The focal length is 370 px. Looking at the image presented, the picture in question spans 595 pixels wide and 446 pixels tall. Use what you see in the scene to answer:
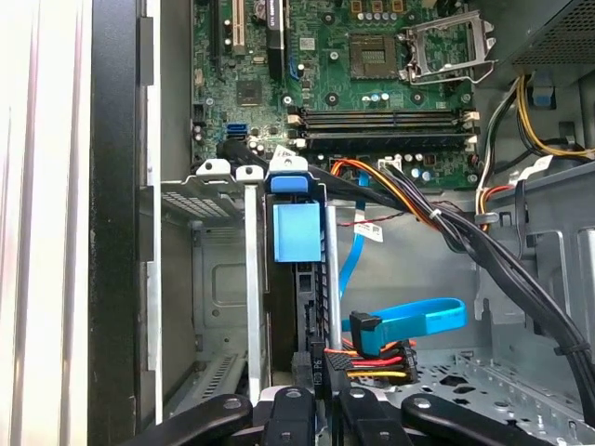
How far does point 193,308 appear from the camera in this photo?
1.028 ft

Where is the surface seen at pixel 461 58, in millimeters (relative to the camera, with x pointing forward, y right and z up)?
(319, 145, 149)

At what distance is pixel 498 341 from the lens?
302 millimetres

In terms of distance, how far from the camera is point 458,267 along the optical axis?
1.081 feet

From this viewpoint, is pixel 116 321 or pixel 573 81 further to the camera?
pixel 573 81

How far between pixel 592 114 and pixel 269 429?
39.3cm

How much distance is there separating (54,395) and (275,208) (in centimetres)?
28.1

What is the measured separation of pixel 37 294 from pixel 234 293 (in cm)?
17.0

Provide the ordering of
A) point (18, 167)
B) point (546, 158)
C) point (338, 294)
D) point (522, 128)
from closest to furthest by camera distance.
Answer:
point (338, 294)
point (546, 158)
point (522, 128)
point (18, 167)

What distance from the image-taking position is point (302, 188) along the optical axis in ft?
0.545

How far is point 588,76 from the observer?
1.087 feet

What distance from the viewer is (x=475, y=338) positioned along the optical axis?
0.322 meters

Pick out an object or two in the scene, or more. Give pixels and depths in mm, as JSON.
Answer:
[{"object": "disk", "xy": [299, 279], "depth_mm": 173}]

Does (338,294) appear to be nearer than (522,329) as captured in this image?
Yes

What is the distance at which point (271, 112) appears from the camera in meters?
0.320

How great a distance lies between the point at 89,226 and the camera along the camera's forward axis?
148 mm

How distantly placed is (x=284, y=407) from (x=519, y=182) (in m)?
0.234

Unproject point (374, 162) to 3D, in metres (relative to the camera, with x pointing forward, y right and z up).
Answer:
(0.306, 0.065, 0.055)
